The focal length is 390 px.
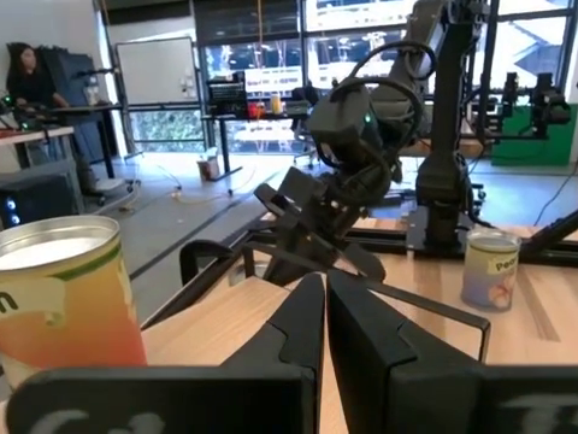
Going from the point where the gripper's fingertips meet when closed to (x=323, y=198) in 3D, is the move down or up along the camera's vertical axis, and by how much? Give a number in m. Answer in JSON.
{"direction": "up", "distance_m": 0.039}

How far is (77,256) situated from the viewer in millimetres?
173

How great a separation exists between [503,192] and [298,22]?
3.00 metres

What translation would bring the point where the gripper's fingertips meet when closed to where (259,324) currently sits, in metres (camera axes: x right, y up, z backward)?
(-0.031, -0.058, -0.174)

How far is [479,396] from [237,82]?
15.402ft

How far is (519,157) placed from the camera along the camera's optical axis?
4424mm

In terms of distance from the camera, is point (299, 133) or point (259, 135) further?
point (259, 135)

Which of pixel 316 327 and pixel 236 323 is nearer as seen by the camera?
pixel 316 327

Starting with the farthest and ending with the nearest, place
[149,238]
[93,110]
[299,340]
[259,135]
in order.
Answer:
[259,135], [93,110], [149,238], [299,340]

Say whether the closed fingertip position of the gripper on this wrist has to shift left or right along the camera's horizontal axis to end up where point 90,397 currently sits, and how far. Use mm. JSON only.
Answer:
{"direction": "left", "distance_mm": 27}

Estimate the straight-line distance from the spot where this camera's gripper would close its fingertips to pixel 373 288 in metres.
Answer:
0.16

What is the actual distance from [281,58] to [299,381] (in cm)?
508.1

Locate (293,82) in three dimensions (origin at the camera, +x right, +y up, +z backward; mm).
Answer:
(47, 1586, -4621)

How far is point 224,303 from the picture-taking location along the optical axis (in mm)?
313

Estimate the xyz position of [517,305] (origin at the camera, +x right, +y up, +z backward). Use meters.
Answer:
(0.323, -0.125, -0.550)

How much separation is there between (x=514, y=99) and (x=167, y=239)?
2687mm

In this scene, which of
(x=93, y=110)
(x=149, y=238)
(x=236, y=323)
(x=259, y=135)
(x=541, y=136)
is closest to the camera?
(x=236, y=323)

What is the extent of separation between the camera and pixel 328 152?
413 mm

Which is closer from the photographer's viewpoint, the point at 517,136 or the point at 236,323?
the point at 236,323

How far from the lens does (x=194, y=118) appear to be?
200.80 inches

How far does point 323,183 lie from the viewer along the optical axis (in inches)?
16.60

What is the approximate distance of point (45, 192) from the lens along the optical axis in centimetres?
317.6

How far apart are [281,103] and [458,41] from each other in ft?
12.42

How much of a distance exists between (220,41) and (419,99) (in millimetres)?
5008

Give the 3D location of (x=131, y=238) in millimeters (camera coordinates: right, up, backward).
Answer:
(-1302, -175, -3209)

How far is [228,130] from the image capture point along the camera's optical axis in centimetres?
489.7

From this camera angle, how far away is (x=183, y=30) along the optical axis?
4990 mm
